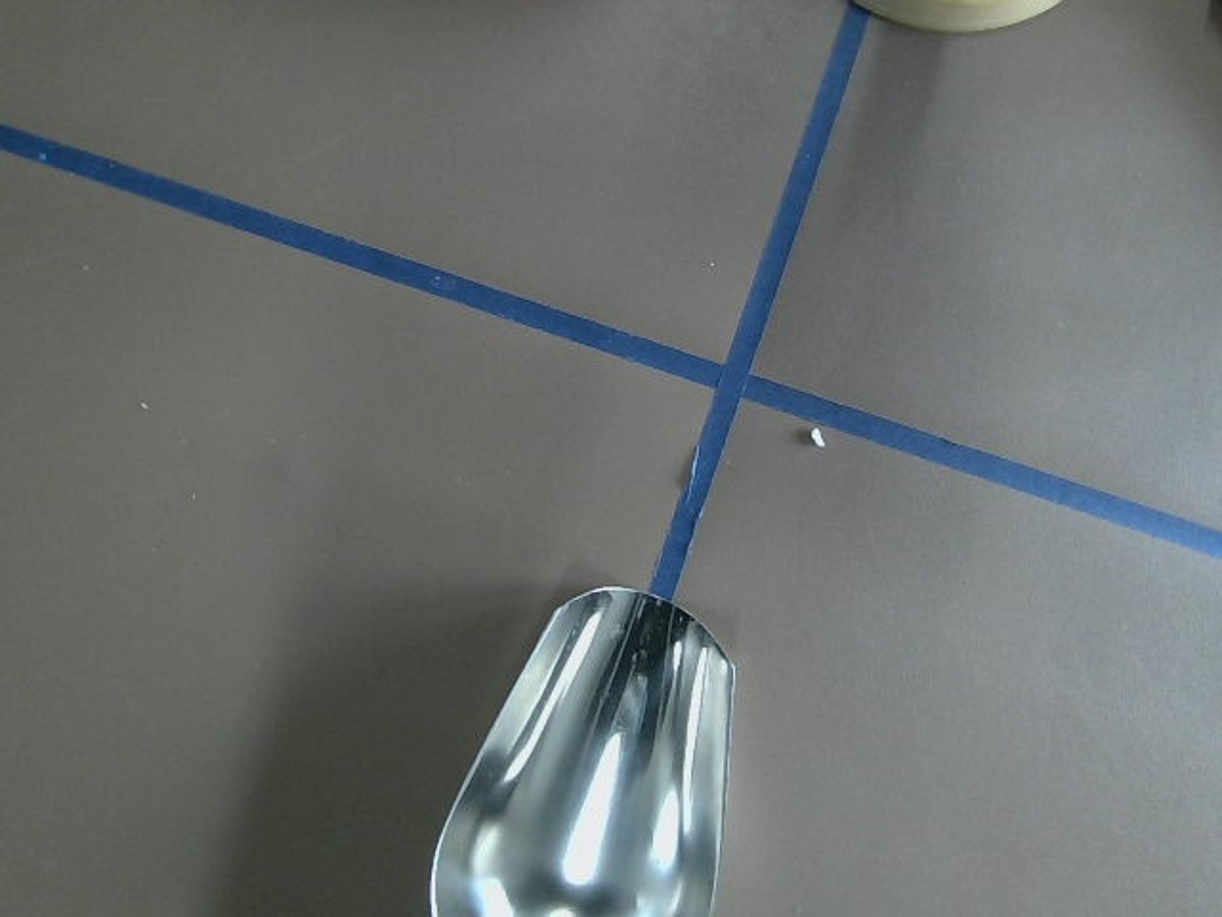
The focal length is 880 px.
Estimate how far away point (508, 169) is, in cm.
34.9
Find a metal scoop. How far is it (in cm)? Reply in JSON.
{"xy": [592, 797], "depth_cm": 31.3}
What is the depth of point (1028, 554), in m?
0.345
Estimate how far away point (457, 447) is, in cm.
34.5
